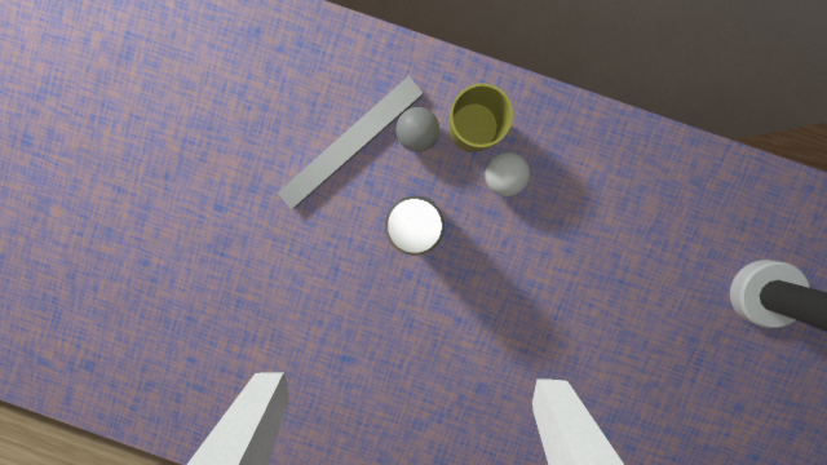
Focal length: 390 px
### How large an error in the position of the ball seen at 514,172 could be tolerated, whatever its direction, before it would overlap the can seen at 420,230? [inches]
2.8 in

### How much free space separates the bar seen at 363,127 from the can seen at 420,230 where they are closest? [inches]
3.6 in

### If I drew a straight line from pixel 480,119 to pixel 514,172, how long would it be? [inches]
3.7 in

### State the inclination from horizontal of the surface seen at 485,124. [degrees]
0 degrees

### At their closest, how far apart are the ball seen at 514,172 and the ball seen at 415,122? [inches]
2.9 in

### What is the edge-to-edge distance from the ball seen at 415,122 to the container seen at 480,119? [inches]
0.5 in

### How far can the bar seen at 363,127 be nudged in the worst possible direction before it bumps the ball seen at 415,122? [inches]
0.3 in

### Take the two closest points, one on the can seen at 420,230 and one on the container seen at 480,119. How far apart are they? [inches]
3.0 in

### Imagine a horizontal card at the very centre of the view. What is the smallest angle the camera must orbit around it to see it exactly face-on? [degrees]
6 degrees

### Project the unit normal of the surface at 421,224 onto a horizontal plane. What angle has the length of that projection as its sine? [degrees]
0 degrees

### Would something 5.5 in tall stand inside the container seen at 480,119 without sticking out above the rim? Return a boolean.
False

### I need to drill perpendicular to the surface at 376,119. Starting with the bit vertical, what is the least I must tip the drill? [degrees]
0 degrees

